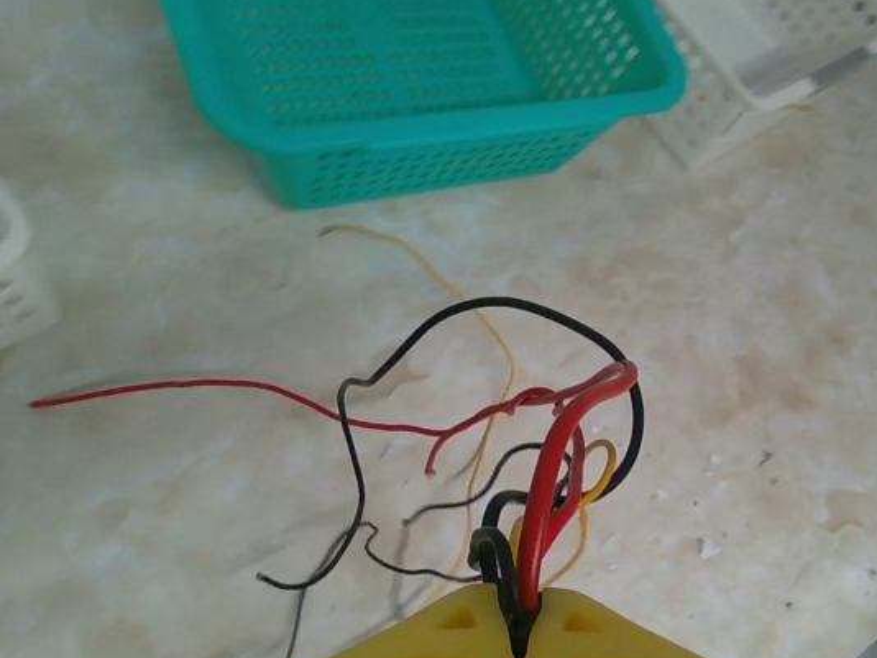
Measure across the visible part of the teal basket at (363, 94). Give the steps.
True size ≈ 24.1 cm
Opposite edges: (197, 100), (675, 100)
Size in the image = 675 − 197 = 478 px
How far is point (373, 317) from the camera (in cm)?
37.2
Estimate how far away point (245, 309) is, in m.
0.351
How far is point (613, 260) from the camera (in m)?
0.438
